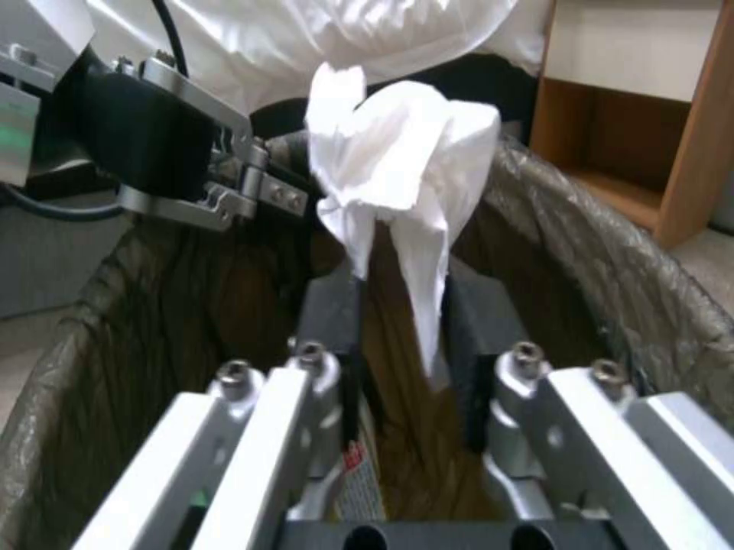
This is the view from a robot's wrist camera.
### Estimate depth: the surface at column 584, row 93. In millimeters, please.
1078 millimeters

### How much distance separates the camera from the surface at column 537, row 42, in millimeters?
947 millimeters

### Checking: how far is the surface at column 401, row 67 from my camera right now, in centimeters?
72.7 centimeters

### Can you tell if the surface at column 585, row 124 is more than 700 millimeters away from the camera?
Yes

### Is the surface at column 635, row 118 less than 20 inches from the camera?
No

